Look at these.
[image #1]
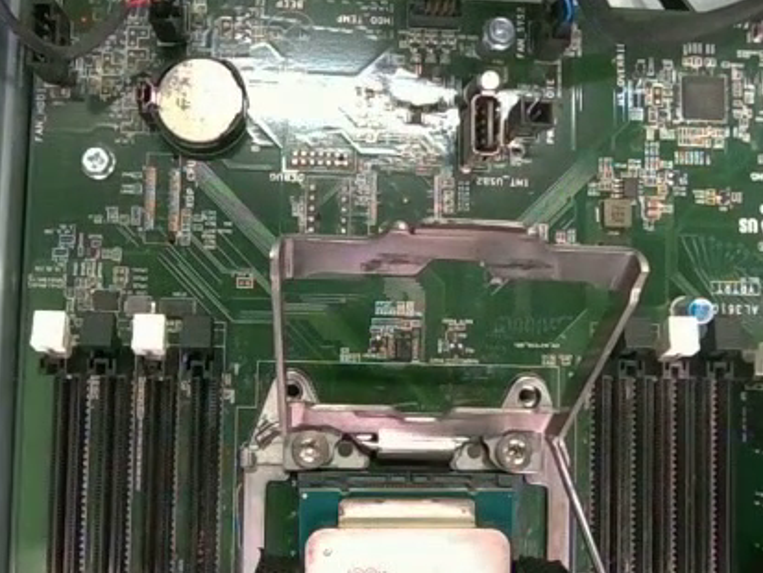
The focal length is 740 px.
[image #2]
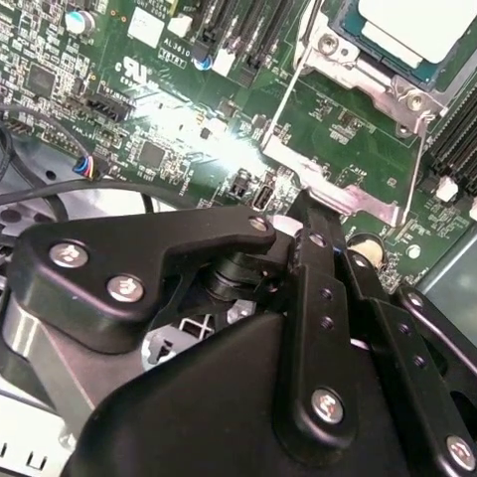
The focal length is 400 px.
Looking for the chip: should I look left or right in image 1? right
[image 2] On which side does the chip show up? left
